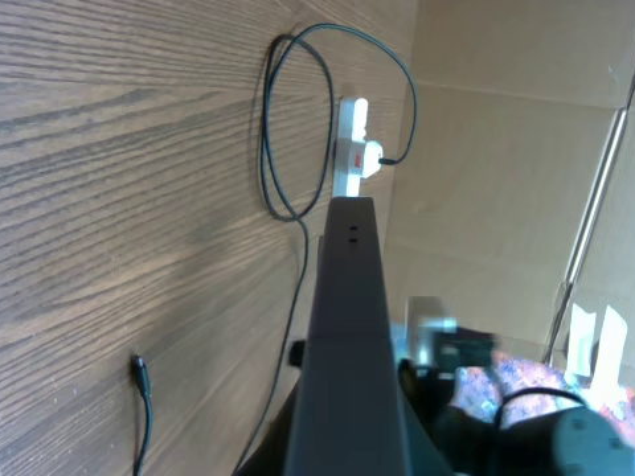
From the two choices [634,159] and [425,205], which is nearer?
[634,159]

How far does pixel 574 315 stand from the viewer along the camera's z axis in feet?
3.01

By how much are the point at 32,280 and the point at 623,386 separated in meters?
1.13

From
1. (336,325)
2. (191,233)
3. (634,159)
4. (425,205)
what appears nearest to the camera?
(336,325)

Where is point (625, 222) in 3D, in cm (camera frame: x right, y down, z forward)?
(63.4, -3.1, 82.8)

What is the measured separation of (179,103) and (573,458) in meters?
0.35

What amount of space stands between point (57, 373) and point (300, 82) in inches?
14.08

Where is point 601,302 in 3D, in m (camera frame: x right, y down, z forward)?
(0.623, 0.141, 0.887)

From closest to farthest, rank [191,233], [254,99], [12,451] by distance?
[12,451] < [191,233] < [254,99]

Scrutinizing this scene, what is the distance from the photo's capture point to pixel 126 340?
321 millimetres

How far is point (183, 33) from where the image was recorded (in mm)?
307

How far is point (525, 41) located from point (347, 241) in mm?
900

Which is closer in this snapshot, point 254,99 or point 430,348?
point 430,348

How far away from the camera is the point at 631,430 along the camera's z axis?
0.94 m

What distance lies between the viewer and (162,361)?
363 millimetres

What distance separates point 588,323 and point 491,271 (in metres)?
0.24

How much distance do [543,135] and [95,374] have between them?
0.88 metres

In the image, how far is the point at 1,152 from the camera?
218 millimetres

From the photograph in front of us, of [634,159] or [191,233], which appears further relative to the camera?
[634,159]

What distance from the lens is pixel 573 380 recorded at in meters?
0.96

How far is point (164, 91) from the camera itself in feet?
0.99

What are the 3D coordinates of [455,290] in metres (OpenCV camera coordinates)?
(0.335, 0.126, 1.014)

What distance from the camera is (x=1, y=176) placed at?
221mm
